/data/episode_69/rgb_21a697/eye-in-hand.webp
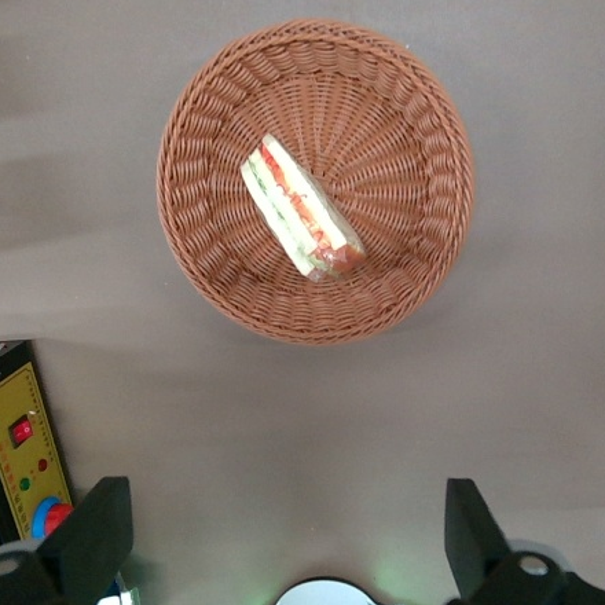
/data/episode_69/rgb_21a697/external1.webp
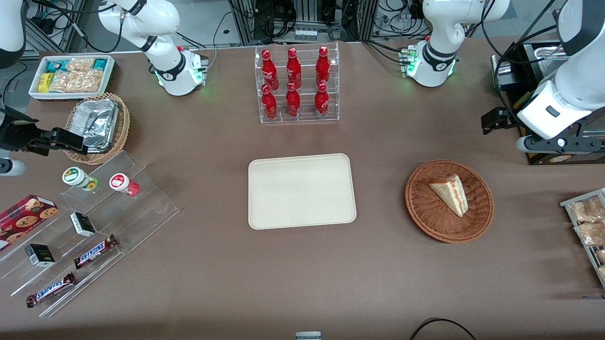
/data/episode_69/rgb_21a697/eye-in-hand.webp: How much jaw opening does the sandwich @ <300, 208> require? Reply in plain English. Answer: Best guess: 55 mm.
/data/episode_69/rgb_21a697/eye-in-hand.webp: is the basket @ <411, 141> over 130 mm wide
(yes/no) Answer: Yes
